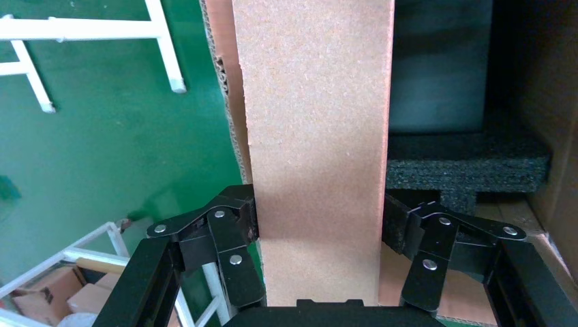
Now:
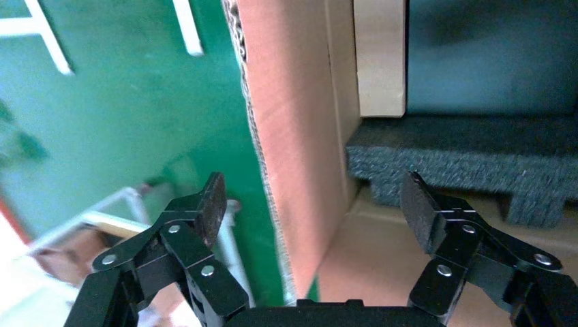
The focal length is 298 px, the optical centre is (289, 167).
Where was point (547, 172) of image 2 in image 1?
[460, 173]
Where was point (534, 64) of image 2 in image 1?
[448, 91]
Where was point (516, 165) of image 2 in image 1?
[438, 169]
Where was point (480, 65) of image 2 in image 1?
[410, 92]
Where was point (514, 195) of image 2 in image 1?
[441, 192]
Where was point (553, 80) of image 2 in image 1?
[464, 102]
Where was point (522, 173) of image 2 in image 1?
[443, 174]
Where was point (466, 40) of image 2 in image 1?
[397, 74]
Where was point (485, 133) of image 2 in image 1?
[417, 146]
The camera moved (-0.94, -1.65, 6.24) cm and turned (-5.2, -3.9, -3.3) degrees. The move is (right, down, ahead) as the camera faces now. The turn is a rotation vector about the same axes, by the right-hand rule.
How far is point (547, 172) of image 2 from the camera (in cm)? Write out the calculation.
Same point in image 1: (460, 173)
Lens distortion: small
Without the rotation = (460, 173) rotated by (5.2, 3.9, 3.3) degrees = (488, 156)
Parallax in x = 488 - 547 = -59 px
Pixels from centre = 488 - 289 = 199 px
Depth = (focal length * move right - pixels from centre * move ahead) / parallax = (298 * (-0.94) - 199 * 6.24) / (-59) = (-280.12 - 1241.76) / (-59) = -1521.88 / (-59) = 25.8 cm
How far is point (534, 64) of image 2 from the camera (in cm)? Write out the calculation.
Same point in image 1: (448, 91)
Lens distortion: small
Without the rotation = (448, 91) rotated by (5.2, 3.9, 3.3) degrees = (485, 68)
Parallax in x = 485 - 534 = -49 px
Pixels from centre = 485 - 289 = 196 px
Depth = (focal length * move right - pixels from centre * move ahead) / parallax = (298 * (-0.94) - 196 * 6.24) / (-49) = (-280.12 - 1223.04) / (-49) = -1503.16 / (-49) = 30.7 cm
